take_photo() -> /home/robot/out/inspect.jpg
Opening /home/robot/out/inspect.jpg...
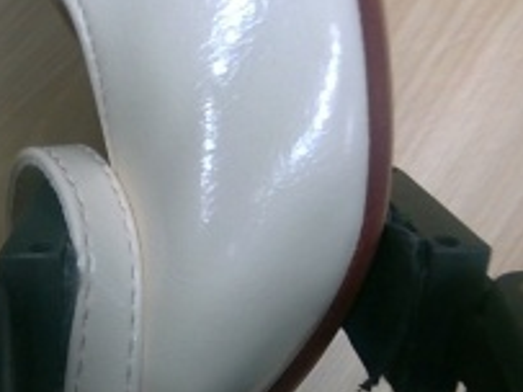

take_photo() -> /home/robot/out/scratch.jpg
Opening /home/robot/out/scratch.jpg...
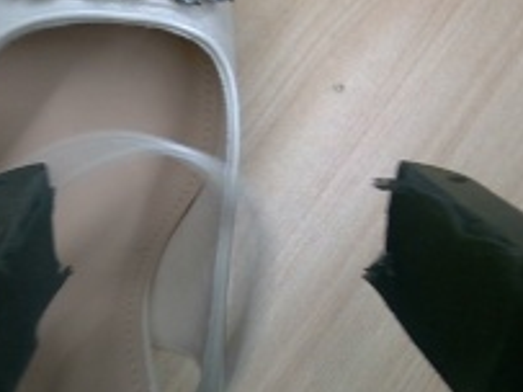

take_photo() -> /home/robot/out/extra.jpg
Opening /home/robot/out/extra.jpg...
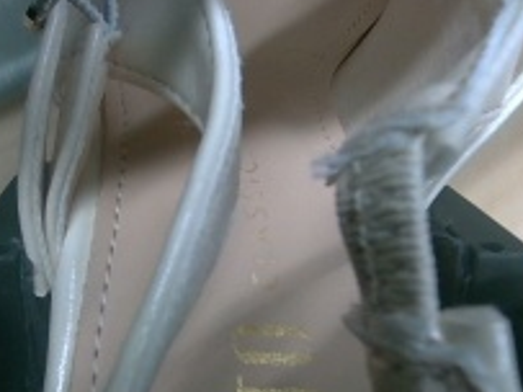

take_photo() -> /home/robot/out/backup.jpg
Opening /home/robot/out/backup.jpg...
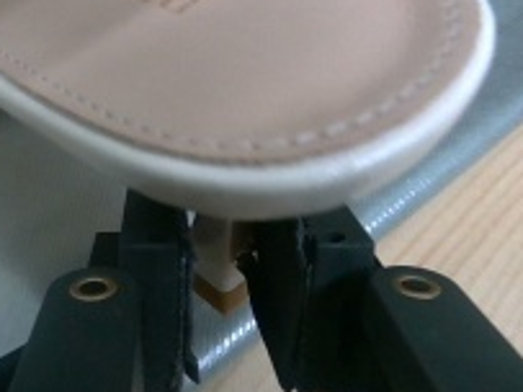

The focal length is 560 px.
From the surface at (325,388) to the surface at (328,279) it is 1.8 centimetres.
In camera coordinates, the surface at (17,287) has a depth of 11.3 centimetres.
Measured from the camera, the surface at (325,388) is 9.1 centimetres away.
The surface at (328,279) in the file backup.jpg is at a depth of 8.7 centimetres.
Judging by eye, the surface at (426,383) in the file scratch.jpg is 18.9 centimetres from the camera.
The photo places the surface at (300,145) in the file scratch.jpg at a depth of 17.9 centimetres.
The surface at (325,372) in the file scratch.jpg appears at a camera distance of 17.9 centimetres.
